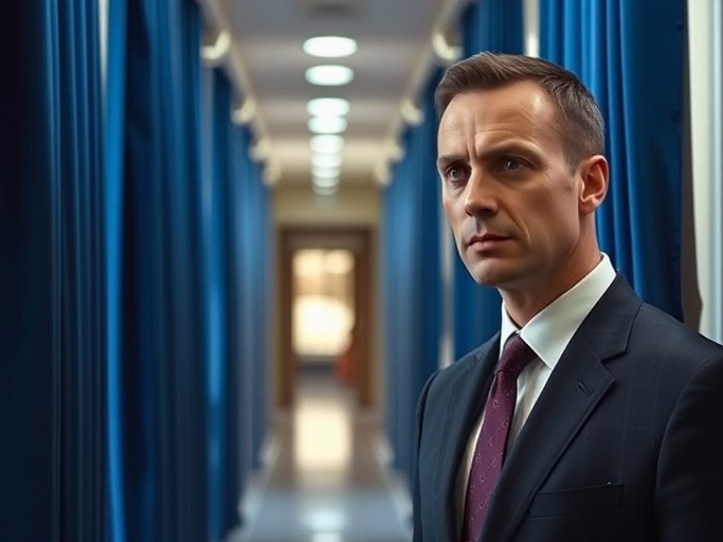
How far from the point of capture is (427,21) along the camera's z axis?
5876 millimetres

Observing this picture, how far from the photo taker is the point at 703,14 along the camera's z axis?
2267 mm

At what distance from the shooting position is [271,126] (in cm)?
939

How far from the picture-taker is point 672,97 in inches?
87.0

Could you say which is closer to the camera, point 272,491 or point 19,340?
point 19,340

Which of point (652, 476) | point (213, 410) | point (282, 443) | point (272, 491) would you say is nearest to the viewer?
point (652, 476)

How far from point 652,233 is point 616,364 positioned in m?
0.81

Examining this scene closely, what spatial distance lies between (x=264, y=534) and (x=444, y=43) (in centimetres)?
313

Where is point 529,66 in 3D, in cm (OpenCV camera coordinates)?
(22, -27, 150)

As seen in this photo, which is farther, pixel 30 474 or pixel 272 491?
pixel 272 491

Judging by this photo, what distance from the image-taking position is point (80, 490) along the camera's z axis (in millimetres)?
2368

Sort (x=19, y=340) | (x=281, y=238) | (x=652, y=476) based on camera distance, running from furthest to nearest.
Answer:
1. (x=281, y=238)
2. (x=19, y=340)
3. (x=652, y=476)

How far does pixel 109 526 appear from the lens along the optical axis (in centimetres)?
290

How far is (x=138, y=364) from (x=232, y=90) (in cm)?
383

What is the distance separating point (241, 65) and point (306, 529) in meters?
2.89

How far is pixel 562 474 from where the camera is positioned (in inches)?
53.4

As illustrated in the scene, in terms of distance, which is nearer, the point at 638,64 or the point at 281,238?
the point at 638,64

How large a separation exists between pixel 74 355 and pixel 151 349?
1.33 meters

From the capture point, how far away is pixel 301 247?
16.7 metres

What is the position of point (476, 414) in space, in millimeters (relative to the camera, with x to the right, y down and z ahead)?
(165, 206, 1615)

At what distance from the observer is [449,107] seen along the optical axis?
1564 mm

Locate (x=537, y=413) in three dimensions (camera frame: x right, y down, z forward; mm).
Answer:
(221, 179, 1416)

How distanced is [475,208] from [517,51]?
2.40 meters
